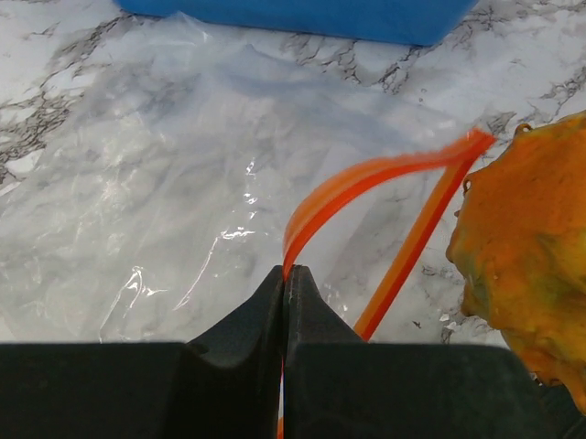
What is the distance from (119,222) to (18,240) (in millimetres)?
73

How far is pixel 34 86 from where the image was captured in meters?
0.346

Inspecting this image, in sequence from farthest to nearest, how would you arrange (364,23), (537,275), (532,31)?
(532,31) → (364,23) → (537,275)

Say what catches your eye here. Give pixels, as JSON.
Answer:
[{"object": "clear zip-top bag", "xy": [145, 175]}, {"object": "red-orange zipper", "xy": [356, 183]}]

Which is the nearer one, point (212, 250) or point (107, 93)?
point (212, 250)

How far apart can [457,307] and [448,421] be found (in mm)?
335

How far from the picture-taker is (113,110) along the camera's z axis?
349mm

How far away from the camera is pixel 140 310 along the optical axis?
11.89 inches

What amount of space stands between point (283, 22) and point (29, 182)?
262 millimetres

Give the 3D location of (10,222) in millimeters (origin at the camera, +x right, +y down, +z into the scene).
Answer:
(-217, 3, 310)

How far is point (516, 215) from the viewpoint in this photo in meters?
0.120

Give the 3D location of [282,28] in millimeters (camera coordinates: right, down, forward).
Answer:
(-10, -186, 388)

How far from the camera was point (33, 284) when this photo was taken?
298 millimetres

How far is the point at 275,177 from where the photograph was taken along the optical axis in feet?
1.141

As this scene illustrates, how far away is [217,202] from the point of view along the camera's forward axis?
0.335m

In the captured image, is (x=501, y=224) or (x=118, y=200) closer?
(x=501, y=224)

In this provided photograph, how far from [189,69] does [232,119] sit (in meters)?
0.065

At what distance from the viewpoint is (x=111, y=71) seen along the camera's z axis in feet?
1.177
